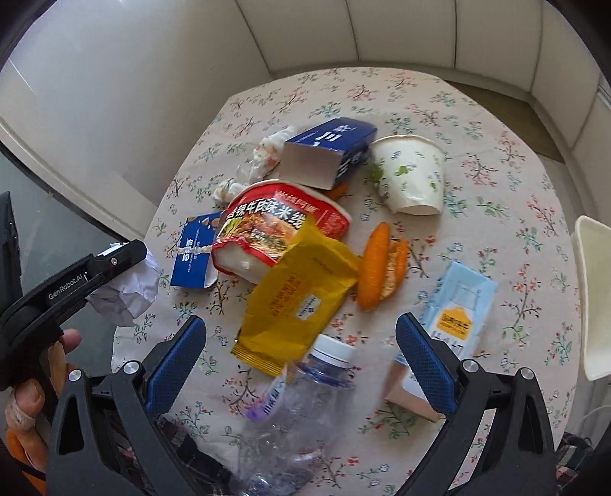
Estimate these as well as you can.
Prompt: From where this photo was taken, how far away is the spot at x=298, y=204? Measure in mm. Just the number.
Response: 205

Prompt: Looking at this photo, is the spot at x=205, y=174 farther from the camera than the spot at x=281, y=359?
Response: Yes.

Prompt: So how far away from us is the spot at x=235, y=192 in this picture? Measure in mm. Just the number.
Response: 261

Prompt: Of the spot at x=308, y=378 and the spot at x=479, y=105, is the latter farther from the camera?
Response: Yes.

